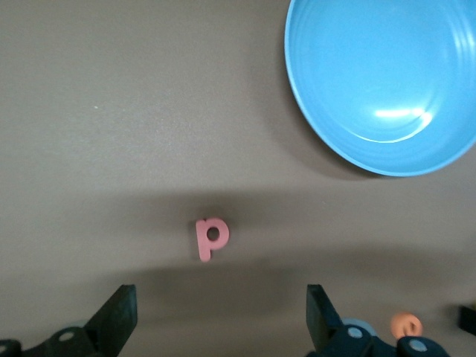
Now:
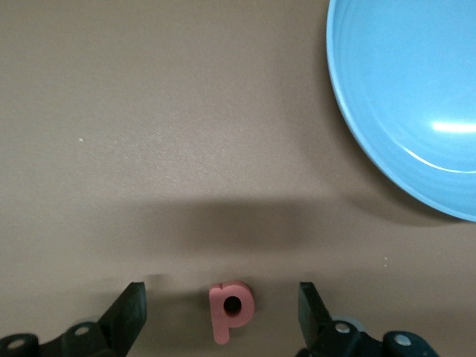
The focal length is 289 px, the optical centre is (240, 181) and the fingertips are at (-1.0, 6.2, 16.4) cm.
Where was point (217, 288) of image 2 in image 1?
[202, 220]
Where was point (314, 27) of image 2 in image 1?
[278, 27]
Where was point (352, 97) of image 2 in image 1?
[302, 83]
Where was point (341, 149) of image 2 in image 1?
[294, 122]
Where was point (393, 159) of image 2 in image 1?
[331, 131]
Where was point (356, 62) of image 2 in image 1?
[307, 57]
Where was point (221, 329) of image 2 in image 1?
[204, 250]
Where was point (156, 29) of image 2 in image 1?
[155, 22]
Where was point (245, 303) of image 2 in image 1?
[222, 232]
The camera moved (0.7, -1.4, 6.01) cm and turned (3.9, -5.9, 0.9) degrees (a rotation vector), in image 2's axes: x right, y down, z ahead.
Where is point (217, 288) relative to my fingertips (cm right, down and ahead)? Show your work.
Match in image 1: (202, 220)
Lens distortion: small
Corrected for the turn = (202, 220) rotated by (-3.9, 5.9, -0.9) degrees = (232, 240)
Shift in y = 240 − 288 = -48 px
Pixels from centre = 240 − 181 = 59 px
Depth = (focal length × move down − pixels from centre × move ahead) / shift = (289 × (-1.4) − 59 × 6.01) / (-48) = (-404.6 − 354.59) / (-48) = -759.19 / (-48) = 15.8 cm
Right of the camera = (x − centre x) × depth / focal length = (217 − 240) × 15.8 / 289 = -1.3 cm
Down from the camera = (y − centre y) × depth / focal length = (288 − 181) × 15.8 / 289 = 5.8 cm
Offset = (right, down, depth) − fingertips = (-1.3, 5.8, 15.8) − (-1.0, 6.2, 16.4) = (-0.3, -0.4, -0.6) cm
Between the fingers? yes
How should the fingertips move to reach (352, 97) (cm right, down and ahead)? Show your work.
Match in image 1: (302, 83)
Lens distortion: small
Corrected for the turn = (302, 83) rotated by (-3.9, 5.9, -0.9) degrees = (331, 101)
Shift in x = 331 − 352 = -21 px
Pixels from centre = 331 − 240 = 91 px
Depth = (focal length × move right − pixels from centre × move ahead) / shift = (289 × 0.7 − 91 × 6.01) / (-21) = (202.3 − 546.91) / (-21) = -344.61 / (-21) = 16.4 cm
Right of the camera = (x − centre x) × depth / focal length = (352 − 240) × 16.4 / 289 = 6.4 cm
Down from the camera = (y − centre y) × depth / focal length = (97 − 181) × 16.4 / 289 = -4.8 cm
Offset = (right, down, depth) − fingertips = (6.4, -4.8, 16.4) − (-1.0, 6.2, 16.4) = (7.4, -11.0, 0.0) cm
Between the fingers? no
